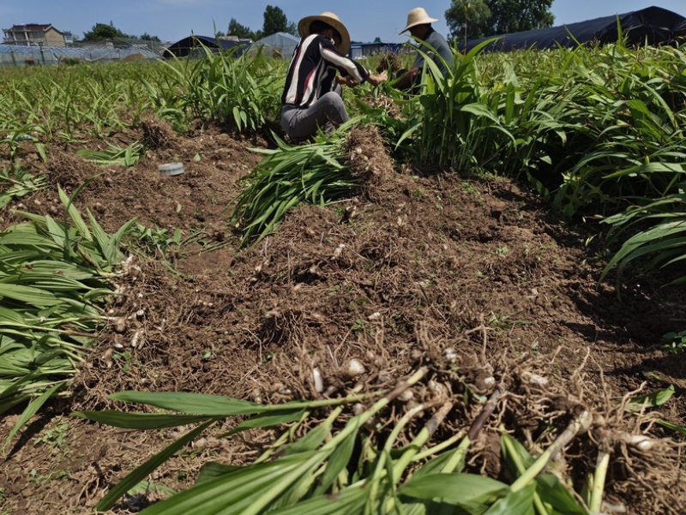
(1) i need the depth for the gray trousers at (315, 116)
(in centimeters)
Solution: 363.3 cm
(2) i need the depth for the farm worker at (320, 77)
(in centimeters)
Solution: 383.2 cm
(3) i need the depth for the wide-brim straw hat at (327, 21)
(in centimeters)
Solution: 392.0 cm
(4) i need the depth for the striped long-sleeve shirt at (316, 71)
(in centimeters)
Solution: 379.5 cm
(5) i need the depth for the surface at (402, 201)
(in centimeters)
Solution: 254.4 cm
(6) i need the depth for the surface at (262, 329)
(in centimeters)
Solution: 215.1 cm
